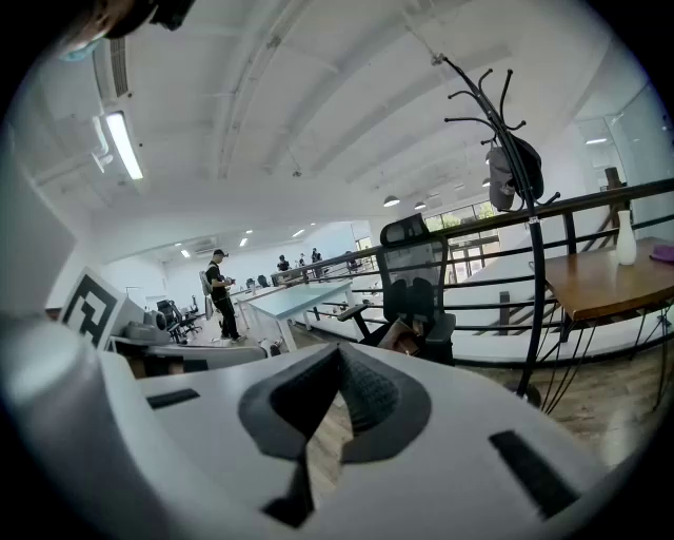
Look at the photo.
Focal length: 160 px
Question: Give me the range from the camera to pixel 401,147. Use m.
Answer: 3.428

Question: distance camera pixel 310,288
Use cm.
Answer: 178.5

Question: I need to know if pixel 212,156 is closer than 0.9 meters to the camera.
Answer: No

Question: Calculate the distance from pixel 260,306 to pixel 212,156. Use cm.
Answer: 299.2

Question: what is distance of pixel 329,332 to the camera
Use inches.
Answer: 81.3

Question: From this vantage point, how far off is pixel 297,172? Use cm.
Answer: 295.0

